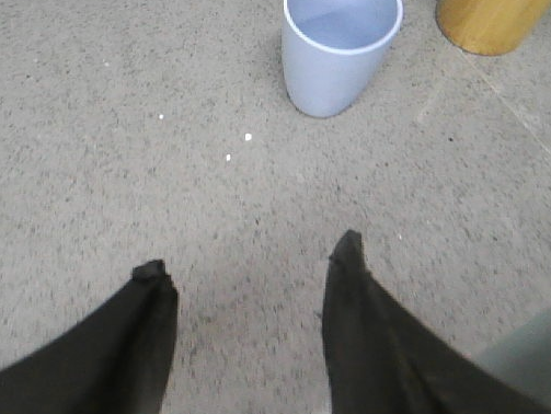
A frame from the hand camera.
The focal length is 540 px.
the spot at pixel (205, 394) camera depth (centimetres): 35.7
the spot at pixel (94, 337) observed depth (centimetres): 8.4
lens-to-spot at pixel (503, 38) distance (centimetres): 44.6
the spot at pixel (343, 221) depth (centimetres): 40.5
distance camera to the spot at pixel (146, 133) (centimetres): 42.3
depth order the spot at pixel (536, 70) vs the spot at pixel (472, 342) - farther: spot at pixel (536, 70)
